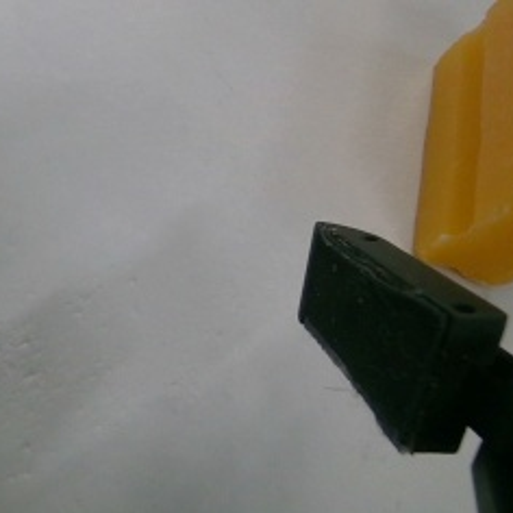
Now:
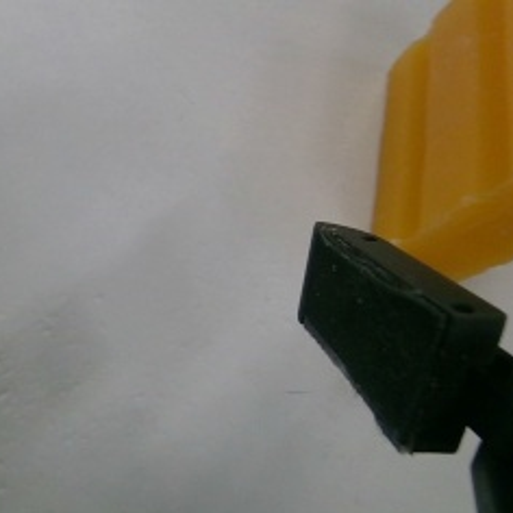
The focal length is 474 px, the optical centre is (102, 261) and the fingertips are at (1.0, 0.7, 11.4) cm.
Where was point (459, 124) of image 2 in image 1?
out of view
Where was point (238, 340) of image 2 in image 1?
[276, 331]
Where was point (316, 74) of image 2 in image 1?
[359, 65]
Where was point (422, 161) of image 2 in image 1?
[476, 155]
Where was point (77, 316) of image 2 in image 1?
[108, 300]
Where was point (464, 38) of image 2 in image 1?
out of view
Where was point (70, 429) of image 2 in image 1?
[100, 414]
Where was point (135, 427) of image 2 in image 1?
[168, 416]
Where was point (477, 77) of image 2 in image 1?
out of view
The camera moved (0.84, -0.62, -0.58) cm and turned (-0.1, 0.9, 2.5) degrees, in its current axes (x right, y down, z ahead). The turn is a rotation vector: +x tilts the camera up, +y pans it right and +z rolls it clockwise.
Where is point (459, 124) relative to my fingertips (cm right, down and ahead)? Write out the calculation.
Same point in image 1: out of view, so can't triangulate
Depth by eye ~ 14.7 cm
Right of the camera = (x - centre x) * depth / focal length = (459 - 102) * 14.7 / 474 = 11.1 cm
Down from the camera = (y - centre y) * depth / focal length = (124 - 261) * 14.7 / 474 = -4.2 cm
From the fingertips = (right, down, depth) - fingertips = (11.1, -4.2, 14.7) - (1.0, 0.7, 11.4) = (10.1, -4.9, 3.3) cm
Between the fingers? no
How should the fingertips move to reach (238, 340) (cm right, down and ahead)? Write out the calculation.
Same point in image 1: (276, 331)
Lens distortion: small
With the camera's turn undone = (276, 331) rotated by (0.1, -0.9, -2.5) degrees = (270, 322)
Disparity in x = 270 - 238 = 32 px
Pixels from centre = 270 - 102 = 168 px
Depth = (focal length * move right - pixels from centre * move ahead) / disparity = (474 * 0.84 - 168 * (-0.58)) / 32 = (398.16 - (-97.44)) / 32 = 495.6 / 32 = 15.5 cm
Right of the camera = (x - centre x) * depth / focal length = (238 - 102) * 15.5 / 474 = 4.4 cm
Down from the camera = (y - centre y) * depth / focal length = (340 - 261) * 15.5 / 474 = 2.6 cm
From the fingertips = (right, down, depth) - fingertips = (4.4, 2.6, 15.5) - (1.0, 0.7, 11.4) = (3.4, 1.9, 4.1) cm
Between the fingers? no
